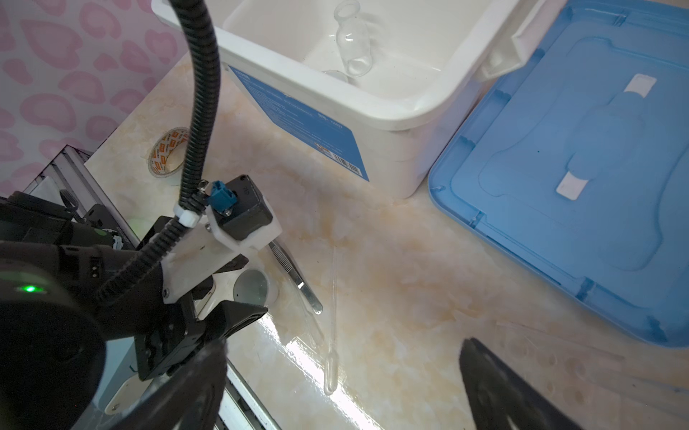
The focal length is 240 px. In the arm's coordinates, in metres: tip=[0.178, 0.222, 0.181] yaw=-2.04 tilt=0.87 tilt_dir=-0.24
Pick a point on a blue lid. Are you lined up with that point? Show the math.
Blue lid: at (561, 171)
Spot straight below the gripper: (383, 330)
Gap right in the image ≈ 0.198 m
Gap up in the image ≈ 0.145 m
Image right, in the arm's axes = (cos(yaw), sin(yaw)) = (cos(-2.04), sin(-2.04)) = (-0.452, -0.892)
Image up, in the arm's axes = (-sin(yaw), cos(yaw)) = (0.892, -0.452)
Move = gap right × image right + gap up × image up = 0.198 × (-0.452, -0.892) + 0.145 × (0.892, -0.452) = (0.040, -0.242) m
Goal = tip + move = (0.178, 0.222) + (0.040, -0.242) = (0.218, -0.020) m
Length of the move = √(0.040² + (-0.242)²) = 0.245 m
Lined up (within 0.02 m)? 0.245 ≥ 0.02, so no
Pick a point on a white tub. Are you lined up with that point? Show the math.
White tub: at (443, 45)
Spot straight below the gripper: (383, 330)
Gap right in the image ≈ 0.103 m
Gap up in the image ≈ 0.318 m
Image right, in the arm's axes = (cos(yaw), sin(yaw)) = (cos(-2.04), sin(-2.04)) = (-0.452, -0.892)
Image up, in the arm's axes = (-sin(yaw), cos(yaw)) = (0.892, -0.452)
Move = gap right × image right + gap up × image up = 0.103 × (-0.452, -0.892) + 0.318 × (0.892, -0.452) = (0.237, -0.236) m
Goal = tip + move = (0.178, 0.222) + (0.237, -0.236) = (0.415, -0.014) m
Length of the move = √(0.237² + (-0.236)²) = 0.334 m
Lined up (within 0.02 m)? 0.334 ≥ 0.02, so no
